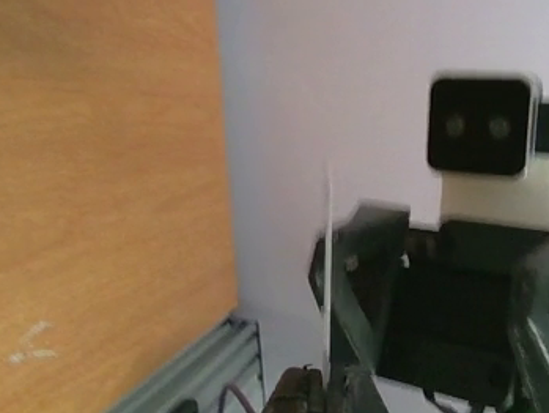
what is distance between pixel (63, 224) and pixel (526, 331)
(Unit: cm)

36.8 centimetres

How far into the scene is pixel (526, 331), counting from the camera? (Unit: cm)

15.5 centimetres

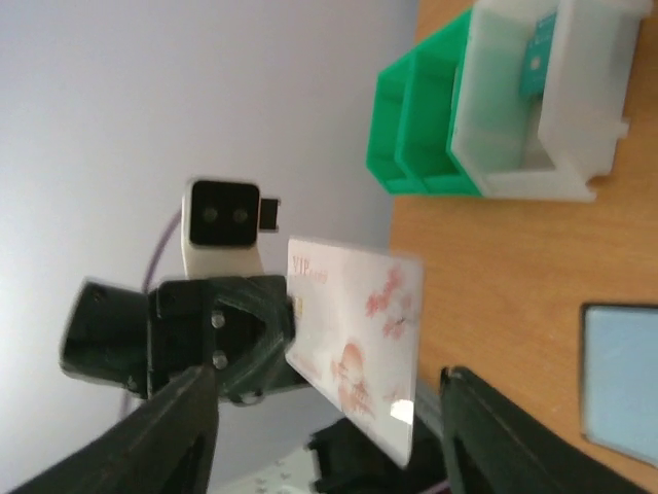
what is distance between pixel (492, 90) and pixel (564, 61)
(Unit: cm)

11.1 centimetres

How far into the scene is pixel (492, 90), counting from the camera? (Unit: cm)

38.5 centimetres

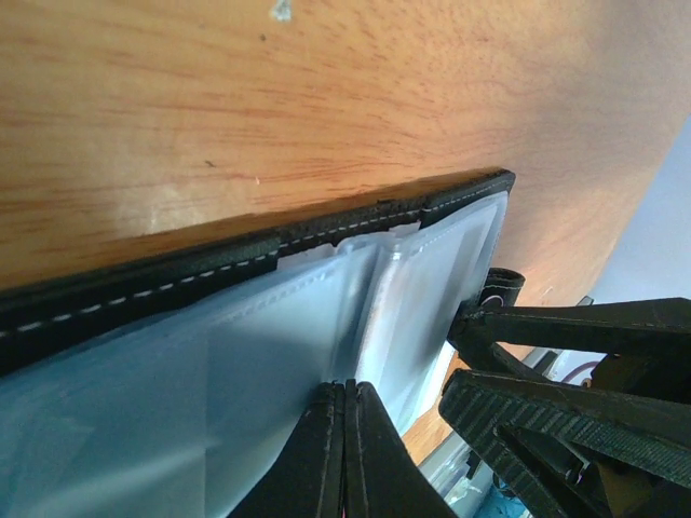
what is distance between pixel (447, 473) and pixel (667, 371)
(Unit: cm)

23.6 centimetres

How far into the scene is pixel (667, 371), counting from the camera? (Unit: cm)

13.1 centimetres

